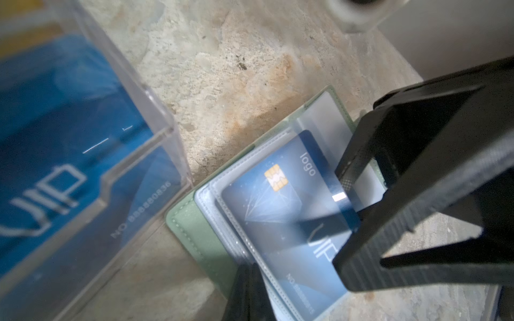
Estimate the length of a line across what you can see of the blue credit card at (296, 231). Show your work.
Physical size ≈ 5.3 cm
Edge pixels: (261, 256), (347, 198)
Apparent size = √((347 − 261)² + (256 − 198)²) = 104 px
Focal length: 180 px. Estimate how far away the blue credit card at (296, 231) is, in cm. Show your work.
Distance = focal length × physical size / apparent size = 180 × 5.3 / 104 = 9.2 cm
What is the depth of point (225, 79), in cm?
11.8
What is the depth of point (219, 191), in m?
0.09
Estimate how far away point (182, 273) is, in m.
0.09
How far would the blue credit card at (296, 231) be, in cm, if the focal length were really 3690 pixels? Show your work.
Distance = focal length × physical size / apparent size = 3690 × 5.3 / 104 = 188.0 cm
